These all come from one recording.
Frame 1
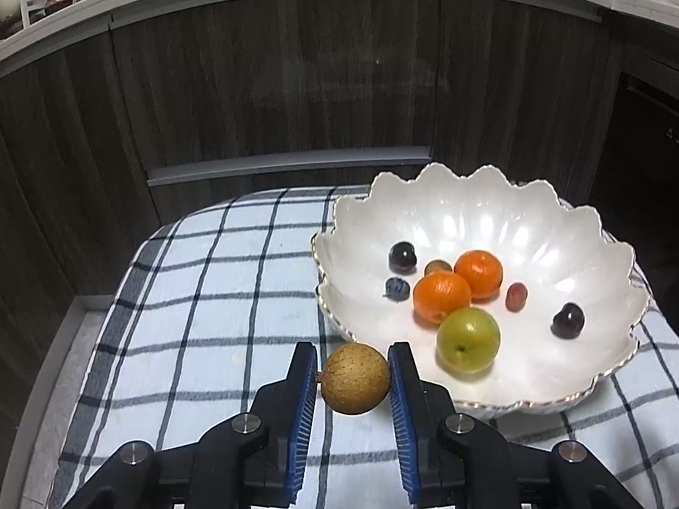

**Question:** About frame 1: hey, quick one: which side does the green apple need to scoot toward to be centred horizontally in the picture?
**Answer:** left

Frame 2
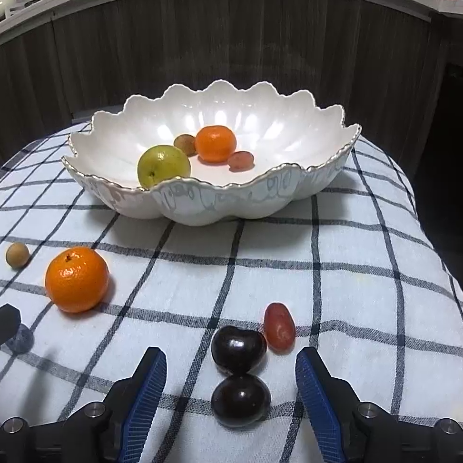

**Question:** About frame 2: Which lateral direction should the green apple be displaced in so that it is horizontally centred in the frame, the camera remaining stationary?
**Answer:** right

